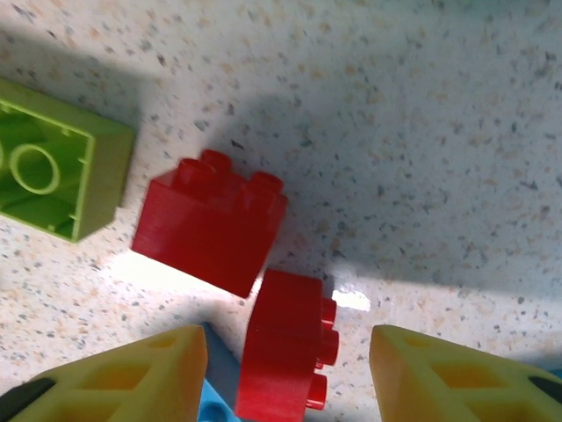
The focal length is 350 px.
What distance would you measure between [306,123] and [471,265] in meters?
0.07

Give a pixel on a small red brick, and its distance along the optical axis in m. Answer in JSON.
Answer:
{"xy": [281, 374], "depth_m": 0.085}

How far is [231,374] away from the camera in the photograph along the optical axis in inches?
4.75

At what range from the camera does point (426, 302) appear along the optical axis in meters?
0.11

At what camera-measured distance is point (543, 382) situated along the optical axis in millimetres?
61

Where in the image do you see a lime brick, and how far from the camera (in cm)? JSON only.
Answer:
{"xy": [53, 162], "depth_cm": 8.9}

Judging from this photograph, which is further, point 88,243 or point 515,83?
point 88,243

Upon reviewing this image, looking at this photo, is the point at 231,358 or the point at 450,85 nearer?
the point at 450,85

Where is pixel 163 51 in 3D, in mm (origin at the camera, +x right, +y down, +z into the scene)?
(-34, -47, 98)

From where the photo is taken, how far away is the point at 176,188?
0.256 feet

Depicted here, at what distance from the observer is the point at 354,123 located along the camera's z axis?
0.10 m

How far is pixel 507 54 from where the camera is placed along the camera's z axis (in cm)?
8.9

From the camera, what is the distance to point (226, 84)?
9.9cm

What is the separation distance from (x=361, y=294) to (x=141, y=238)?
0.07m

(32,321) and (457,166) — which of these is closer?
(457,166)

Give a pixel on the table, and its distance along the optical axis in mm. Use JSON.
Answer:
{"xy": [421, 132], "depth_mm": 97}

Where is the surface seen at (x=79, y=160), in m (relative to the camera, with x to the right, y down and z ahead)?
(-0.052, -0.014, 0.087)

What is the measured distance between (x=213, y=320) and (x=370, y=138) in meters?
0.08

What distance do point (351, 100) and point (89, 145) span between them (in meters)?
0.07

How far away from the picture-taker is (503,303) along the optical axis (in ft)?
0.36
